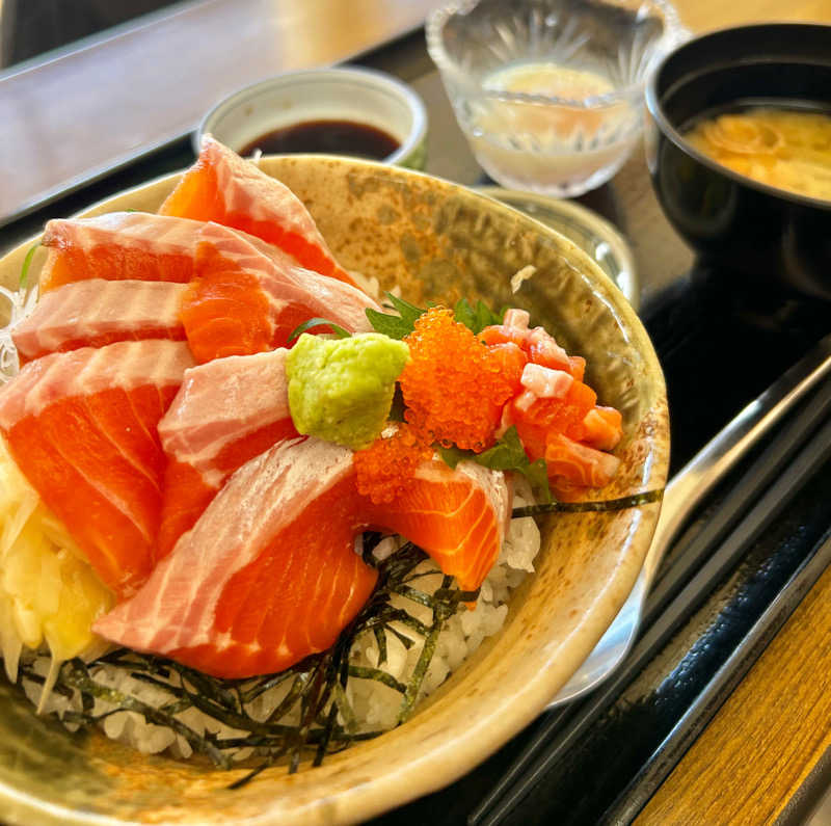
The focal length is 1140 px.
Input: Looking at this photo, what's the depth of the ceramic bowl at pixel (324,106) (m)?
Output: 0.429
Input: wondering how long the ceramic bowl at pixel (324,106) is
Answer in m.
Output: 0.080
